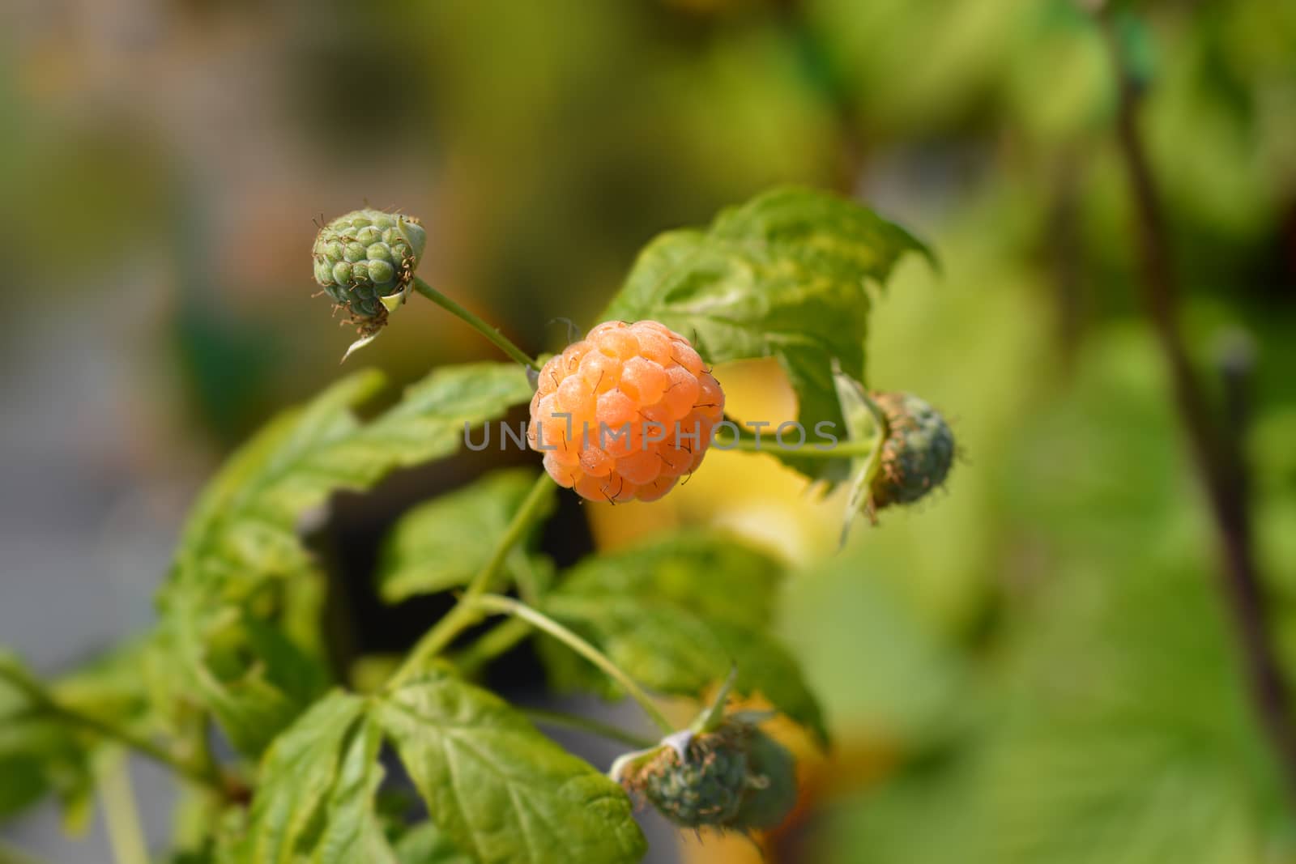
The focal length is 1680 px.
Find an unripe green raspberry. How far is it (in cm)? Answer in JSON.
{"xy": [719, 780], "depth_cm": 17.6}
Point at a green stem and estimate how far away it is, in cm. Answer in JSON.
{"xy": [476, 585], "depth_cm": 18.6}
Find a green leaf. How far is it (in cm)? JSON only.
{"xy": [270, 551], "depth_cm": 20.2}
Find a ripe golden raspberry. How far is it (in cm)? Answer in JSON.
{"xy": [624, 412], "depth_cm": 15.8}
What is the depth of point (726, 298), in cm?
18.0
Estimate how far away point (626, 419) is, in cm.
15.8
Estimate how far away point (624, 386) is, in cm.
15.8
